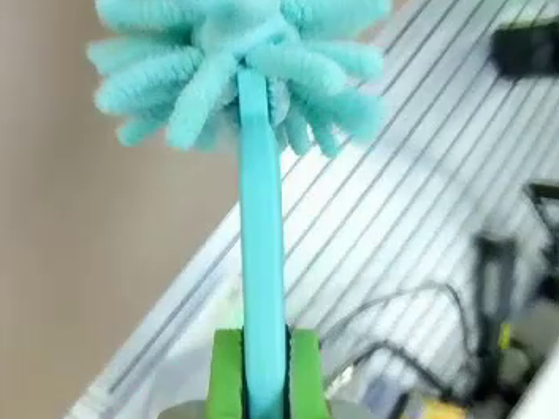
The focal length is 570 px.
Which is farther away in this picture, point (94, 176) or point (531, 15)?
Point (531, 15) is deeper.

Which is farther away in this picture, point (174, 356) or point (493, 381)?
Point (493, 381) is deeper.

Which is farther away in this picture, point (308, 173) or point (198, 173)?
Point (308, 173) is deeper.

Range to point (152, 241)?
That's 0.401 m.

